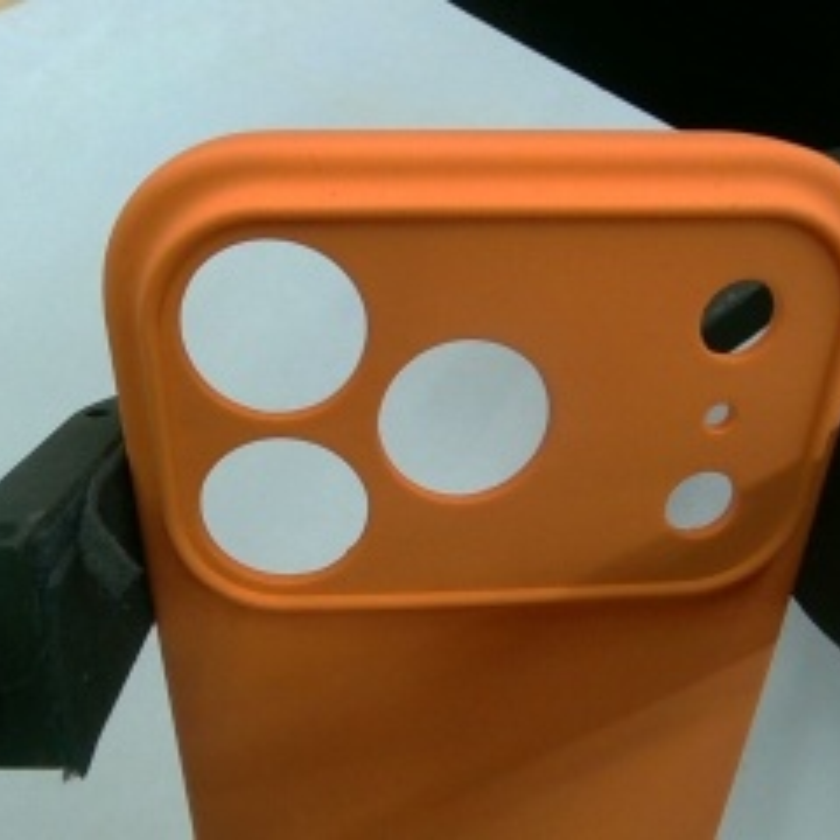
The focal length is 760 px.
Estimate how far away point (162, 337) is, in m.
0.07
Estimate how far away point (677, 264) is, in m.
0.07
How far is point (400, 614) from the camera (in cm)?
8.1
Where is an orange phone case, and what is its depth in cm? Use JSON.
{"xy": [488, 684], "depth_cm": 8.7}
